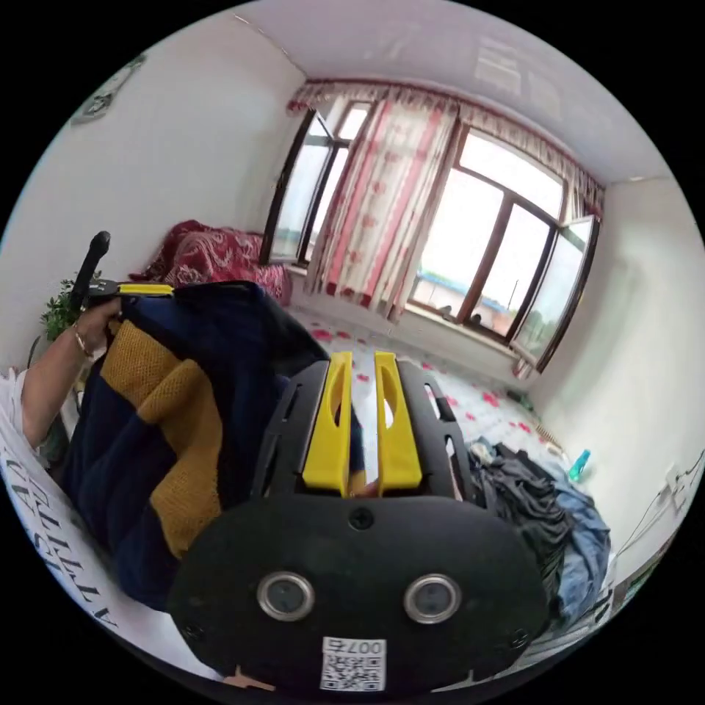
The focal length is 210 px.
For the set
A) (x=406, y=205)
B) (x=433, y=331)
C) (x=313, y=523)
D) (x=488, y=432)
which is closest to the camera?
(x=313, y=523)

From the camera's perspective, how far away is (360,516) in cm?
4.7

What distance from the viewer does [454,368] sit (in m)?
2.322

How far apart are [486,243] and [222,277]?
2712 mm

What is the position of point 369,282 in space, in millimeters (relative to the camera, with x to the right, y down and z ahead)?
(164, -837, 2133)

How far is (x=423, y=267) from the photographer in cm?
216.7

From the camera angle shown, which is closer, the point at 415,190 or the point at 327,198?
the point at 415,190

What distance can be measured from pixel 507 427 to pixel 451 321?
1.367 m

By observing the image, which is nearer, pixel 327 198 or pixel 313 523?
pixel 313 523

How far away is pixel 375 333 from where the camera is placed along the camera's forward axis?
7.833 feet

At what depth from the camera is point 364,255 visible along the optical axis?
6.603ft

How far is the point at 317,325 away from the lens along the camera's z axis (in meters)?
2.133

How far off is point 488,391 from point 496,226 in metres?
1.921

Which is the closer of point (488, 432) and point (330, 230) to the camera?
point (488, 432)

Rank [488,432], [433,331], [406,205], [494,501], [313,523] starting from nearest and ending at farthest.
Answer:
[313,523] → [494,501] → [488,432] → [406,205] → [433,331]

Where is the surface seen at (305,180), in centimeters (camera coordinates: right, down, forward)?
(-52.0, -191.5, 167.4)

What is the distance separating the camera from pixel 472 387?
80.13 inches

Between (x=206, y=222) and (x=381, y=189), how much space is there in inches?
69.58

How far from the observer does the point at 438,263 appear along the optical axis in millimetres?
2110

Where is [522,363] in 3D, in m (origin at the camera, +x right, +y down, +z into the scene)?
(2.043, 0.037, 2.008)

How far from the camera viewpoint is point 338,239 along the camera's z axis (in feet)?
6.487

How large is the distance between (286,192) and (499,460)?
2638 mm

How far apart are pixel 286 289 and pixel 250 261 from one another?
62.9 centimetres
